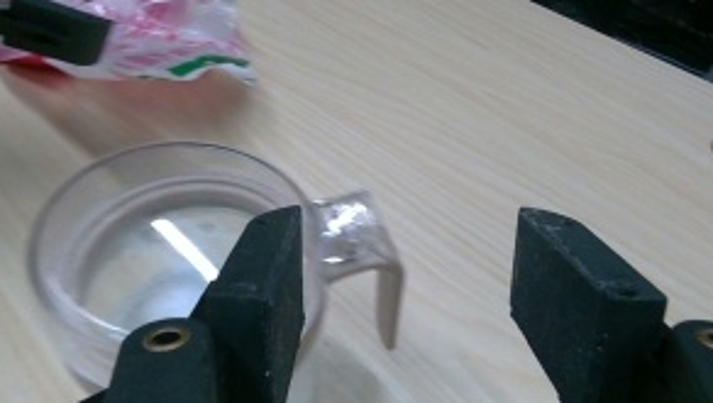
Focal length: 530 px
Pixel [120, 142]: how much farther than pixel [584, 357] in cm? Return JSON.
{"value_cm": 25.0}

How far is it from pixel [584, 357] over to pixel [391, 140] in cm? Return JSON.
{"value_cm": 27.7}

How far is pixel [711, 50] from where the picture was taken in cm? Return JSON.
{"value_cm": 171.8}

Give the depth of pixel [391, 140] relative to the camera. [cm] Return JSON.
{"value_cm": 34.5}

